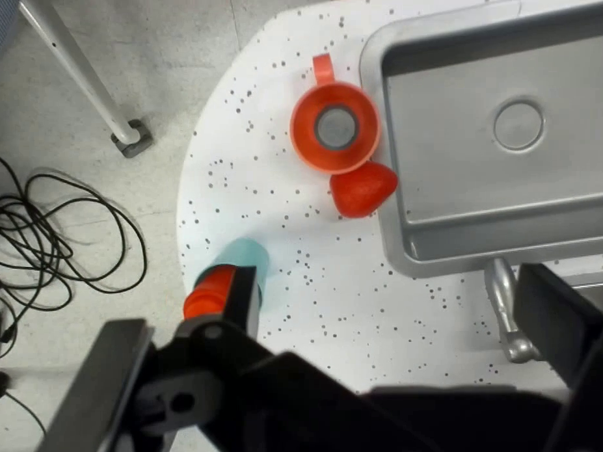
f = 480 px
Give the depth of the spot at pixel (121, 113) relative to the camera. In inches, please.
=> It's 33.8 inches away.
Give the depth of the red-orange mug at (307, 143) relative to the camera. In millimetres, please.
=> Its depth is about 312 millimetres.
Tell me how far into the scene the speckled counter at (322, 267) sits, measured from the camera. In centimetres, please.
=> I'd say 38.2 centimetres.
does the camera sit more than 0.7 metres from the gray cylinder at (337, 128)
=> no
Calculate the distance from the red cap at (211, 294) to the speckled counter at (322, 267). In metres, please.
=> Roughly 0.111 metres.
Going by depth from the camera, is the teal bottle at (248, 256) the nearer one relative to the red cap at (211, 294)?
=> no
